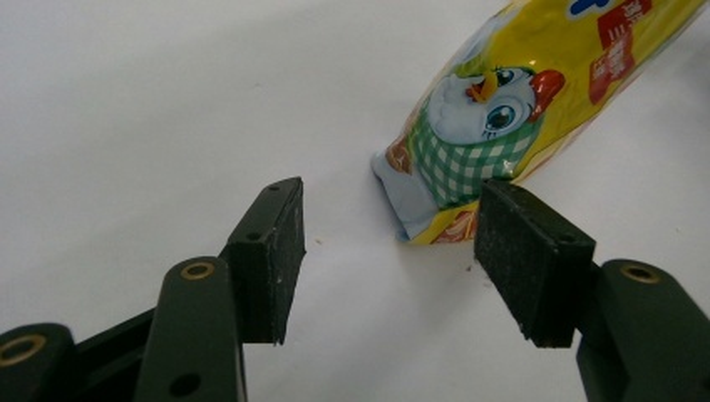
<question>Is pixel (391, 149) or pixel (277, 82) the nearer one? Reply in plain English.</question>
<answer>pixel (391, 149)</answer>
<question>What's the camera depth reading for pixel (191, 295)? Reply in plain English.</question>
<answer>Looks like 6.4 centimeters.</answer>
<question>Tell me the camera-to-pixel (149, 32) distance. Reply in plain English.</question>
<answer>Looks like 19.6 centimeters.</answer>
